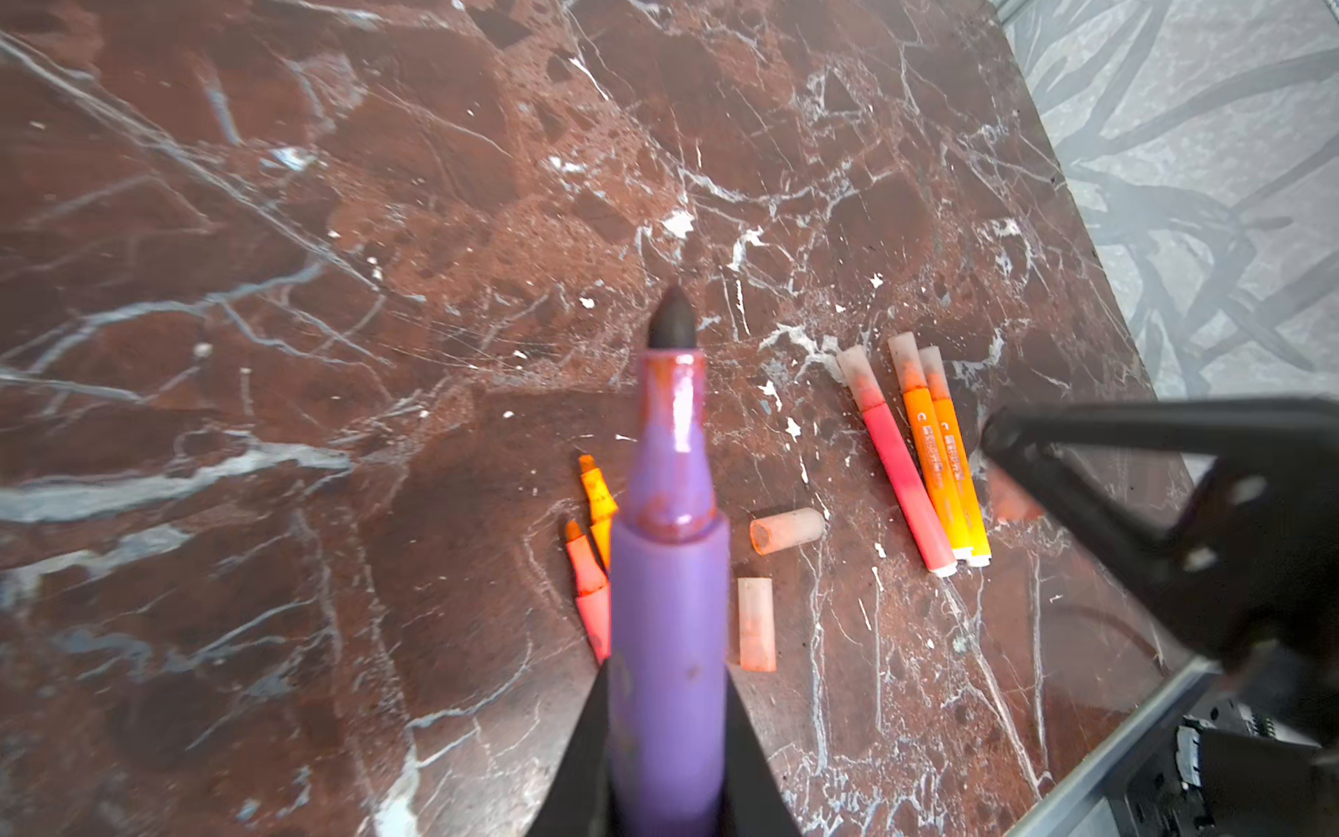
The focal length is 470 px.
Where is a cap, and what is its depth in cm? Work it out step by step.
Location: (899, 344)
Edge pixels: (899, 334), (914, 388)
Apparent span = √((914 - 899)² + (388 - 334)²) = 56 px
Actual span ≈ 3.5 cm
Distance = focal length × actual span / apparent span = 470 × 3.5 / 56 = 29.4 cm
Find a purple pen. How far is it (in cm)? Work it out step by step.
Location: (676, 762)
Edge pixels: (615, 560), (729, 562)
Apparent span = √((729 - 615)² + (562 - 560)²) = 114 px
Actual span ≈ 1.3 cm
Distance = focal length × actual span / apparent span = 470 × 1.3 / 114 = 5.4 cm
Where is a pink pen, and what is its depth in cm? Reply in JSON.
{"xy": [927, 530], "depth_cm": 26.9}
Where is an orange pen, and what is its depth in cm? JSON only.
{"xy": [932, 451], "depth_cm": 29.0}
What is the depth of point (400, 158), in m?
0.203
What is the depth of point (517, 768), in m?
0.163
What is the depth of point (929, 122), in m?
0.437
